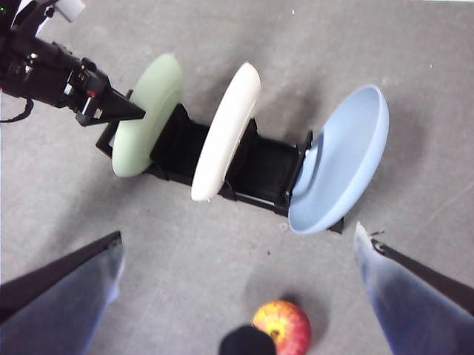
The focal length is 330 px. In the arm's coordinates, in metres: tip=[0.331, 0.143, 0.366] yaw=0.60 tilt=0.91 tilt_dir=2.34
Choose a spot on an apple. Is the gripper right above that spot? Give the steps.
Apple: at (283, 325)
Where the gripper would land: (294, 322)
Offset right in the image: about -0.012 m
Offset up in the image: about -0.004 m
Image right, in the arm's axes = (cos(yaw), sin(yaw)) = (cos(0.60), sin(0.60)) = (0.825, 0.565)
Image up, in the arm's axes = (-sin(yaw), cos(yaw)) = (-0.565, 0.825)
Move = offset right * image right + offset up * image up = -0.012 * (0.825, 0.565) + (-0.004) * (-0.565, 0.825) = (-0.008, -0.010) m
New position = tip + move = (0.331, 0.143) + (-0.008, -0.010) = (0.323, 0.133) m
Distance to move = sqrt((-0.008)^2 + (-0.010)^2) = 0.013 m
Lined up (within 0.02 m)? 0.013 < 0.02, so yes
